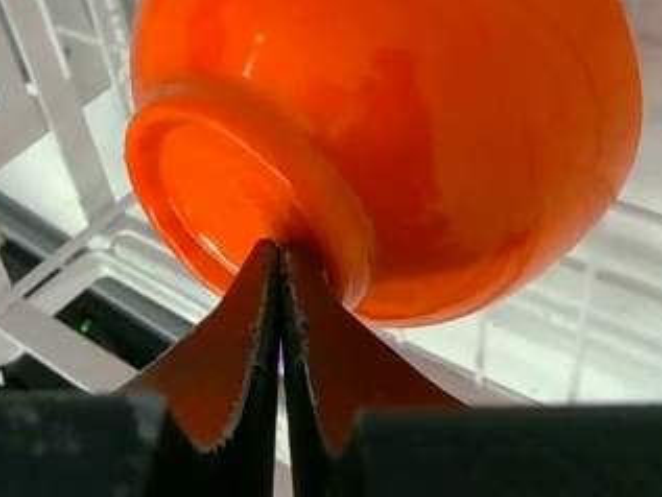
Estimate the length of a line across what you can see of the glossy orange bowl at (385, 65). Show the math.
Real size ≈ 10.3 cm
Edge pixels: (139, 20), (640, 123)
Apparent size = √((640 - 139)² + (123 - 20)²) = 511 px
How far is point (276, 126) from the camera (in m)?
0.145
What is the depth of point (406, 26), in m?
0.139
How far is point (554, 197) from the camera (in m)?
0.152
